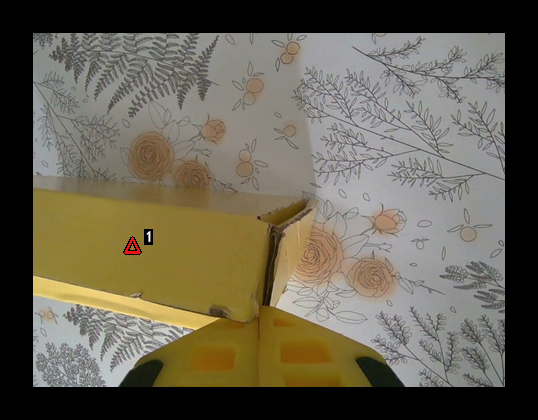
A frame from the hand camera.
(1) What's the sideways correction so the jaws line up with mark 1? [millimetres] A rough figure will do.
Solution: For the fingers to line up with mark 1, the hand should shift 37 mm left.
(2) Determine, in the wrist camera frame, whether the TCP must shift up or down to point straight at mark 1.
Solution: Going by the hand-eye camera, the hand must shift toward mark 1 up.
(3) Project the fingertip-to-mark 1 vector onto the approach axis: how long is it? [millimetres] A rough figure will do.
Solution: Moving straight along its axis, the tool tip reaches the level of mark 1 after 10 mm.
